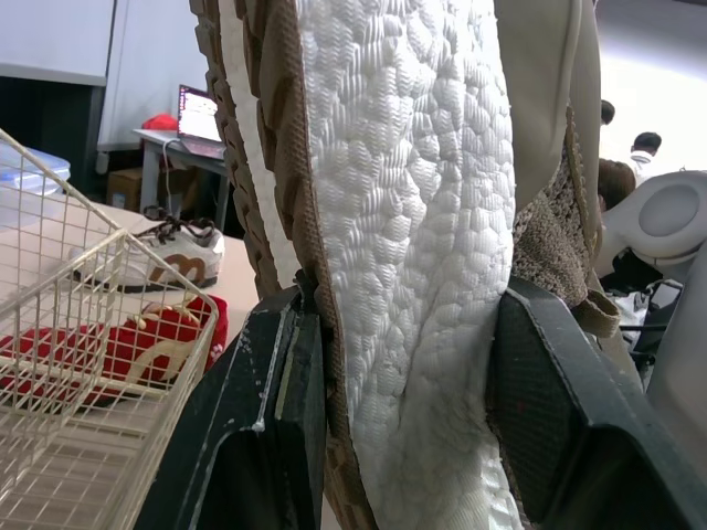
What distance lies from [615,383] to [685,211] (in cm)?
29.4

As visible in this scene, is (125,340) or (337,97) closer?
(337,97)

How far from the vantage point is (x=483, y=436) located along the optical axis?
0.081 meters

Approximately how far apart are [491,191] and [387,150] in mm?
22

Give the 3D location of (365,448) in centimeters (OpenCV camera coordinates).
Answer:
(0.1, 3.2, 7.6)

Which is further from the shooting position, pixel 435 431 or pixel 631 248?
pixel 631 248

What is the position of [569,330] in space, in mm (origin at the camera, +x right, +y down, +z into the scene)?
(33, 10, 68)

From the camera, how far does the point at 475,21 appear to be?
0.259 feet

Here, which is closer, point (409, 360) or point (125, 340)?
point (409, 360)

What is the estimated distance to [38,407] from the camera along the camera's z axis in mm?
298

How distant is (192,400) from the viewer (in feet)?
0.205

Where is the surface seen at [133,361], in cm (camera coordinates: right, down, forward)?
(-17.7, 7.7, 34.1)

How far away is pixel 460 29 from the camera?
77mm

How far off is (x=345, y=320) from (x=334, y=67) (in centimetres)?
4.0

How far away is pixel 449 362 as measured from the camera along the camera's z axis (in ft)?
0.258

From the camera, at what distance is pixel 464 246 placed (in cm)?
7.9

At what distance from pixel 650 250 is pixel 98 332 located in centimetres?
40.2

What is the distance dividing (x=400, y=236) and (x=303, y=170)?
0.020 m

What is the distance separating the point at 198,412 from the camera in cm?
6.0

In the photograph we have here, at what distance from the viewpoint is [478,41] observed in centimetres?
7.9
